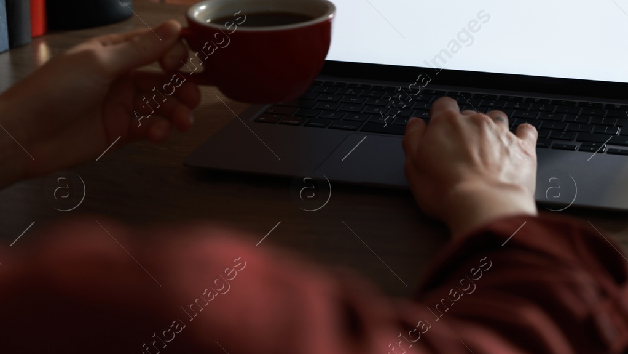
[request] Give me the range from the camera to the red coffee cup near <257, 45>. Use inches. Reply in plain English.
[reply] Relative to the camera, the red coffee cup near <257, 45> sits at a depth of 30.6 in.
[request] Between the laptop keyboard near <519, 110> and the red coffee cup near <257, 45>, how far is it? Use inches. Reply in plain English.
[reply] distance from the red coffee cup near <257, 45> to the laptop keyboard near <519, 110> is roughly 8.9 in
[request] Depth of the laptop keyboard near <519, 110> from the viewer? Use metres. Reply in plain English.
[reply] The laptop keyboard near <519, 110> sits 0.916 m from the camera.
